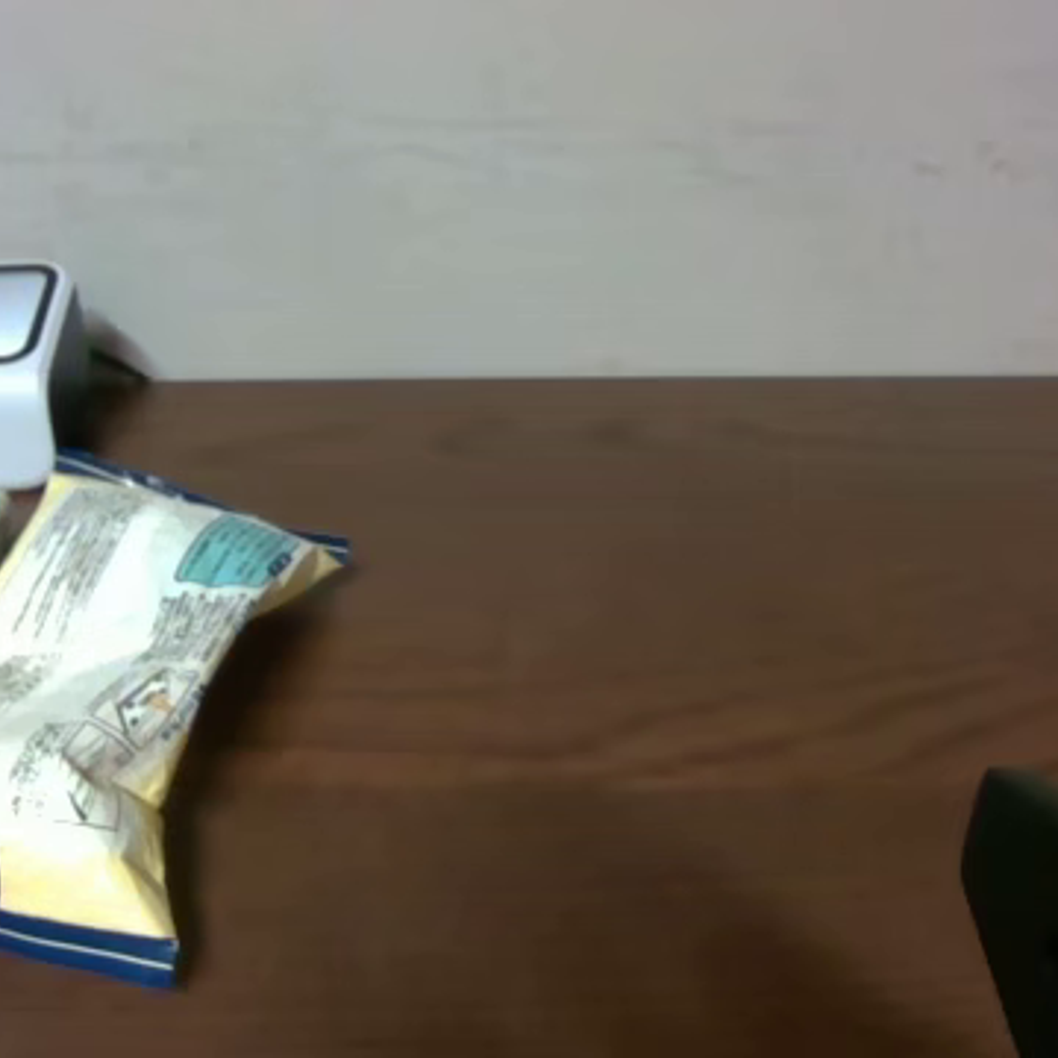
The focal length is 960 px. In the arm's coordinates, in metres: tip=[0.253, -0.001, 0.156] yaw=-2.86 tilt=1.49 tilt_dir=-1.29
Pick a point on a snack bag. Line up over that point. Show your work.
Snack bag: pixel (36, 718)
Spot straight below the gripper: below the picture
Gap right in the picture ~ -0.130 m
Gap up in the picture ~ 0.155 m
Picture right, in the arm's axes = (cos(yaw), sin(yaw)) = (cos(-2.86), sin(-2.86)) = (-0.961, -0.278)
Picture up, in the arm's axes = (-sin(yaw), cos(yaw)) = (0.278, -0.961)
Move = gap right * picture right + gap up * picture up = -0.130 * (-0.961, -0.278) + 0.155 * (0.278, -0.961) = (0.168, -0.113) m
New position = tip + move = (0.253, -0.001) + (0.168, -0.113) = (0.421, -0.114) m
Distance to move = sqrt(0.168**2 + (-0.113)**2) = 0.202 m
Lined up before the move (within 0.02 m)? 0.202 >= 0.02, so no
